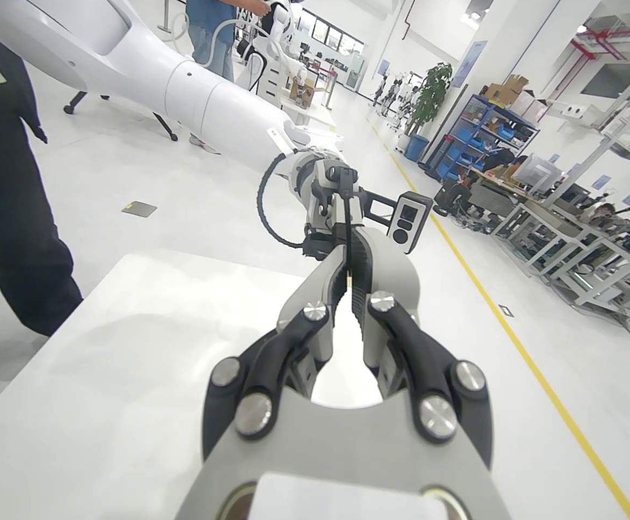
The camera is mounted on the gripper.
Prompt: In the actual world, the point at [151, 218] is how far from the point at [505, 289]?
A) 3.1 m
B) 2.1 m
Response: A) 3.1 m

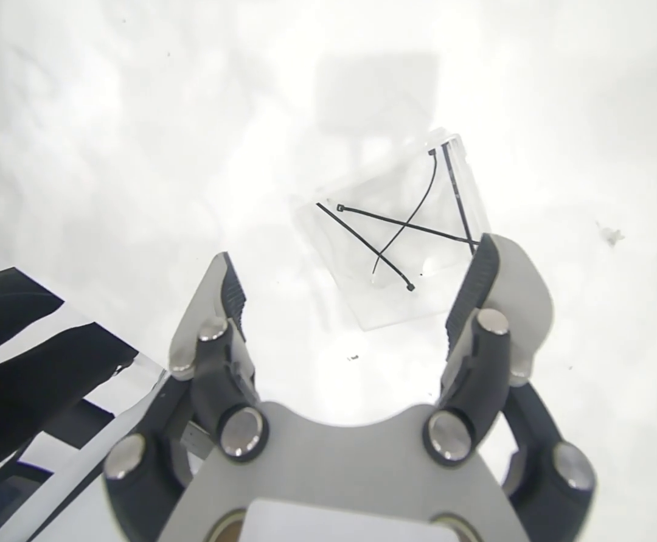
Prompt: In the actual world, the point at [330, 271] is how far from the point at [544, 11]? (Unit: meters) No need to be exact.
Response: 0.2 m

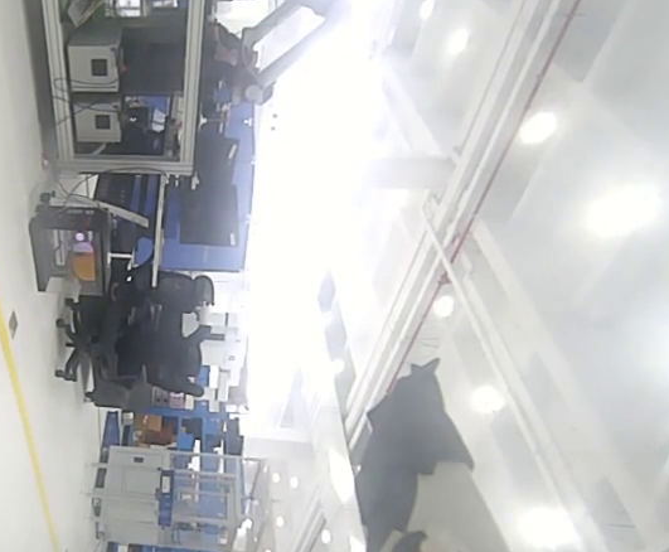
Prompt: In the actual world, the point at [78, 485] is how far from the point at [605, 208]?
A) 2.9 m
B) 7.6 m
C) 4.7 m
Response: C) 4.7 m

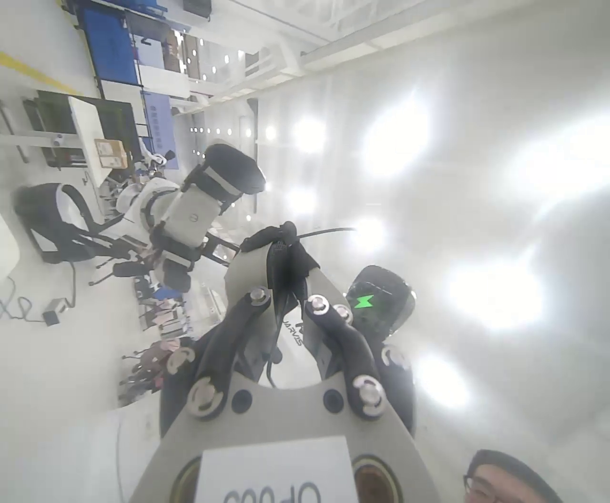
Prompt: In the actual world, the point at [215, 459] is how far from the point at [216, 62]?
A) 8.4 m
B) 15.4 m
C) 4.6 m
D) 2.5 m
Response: A) 8.4 m

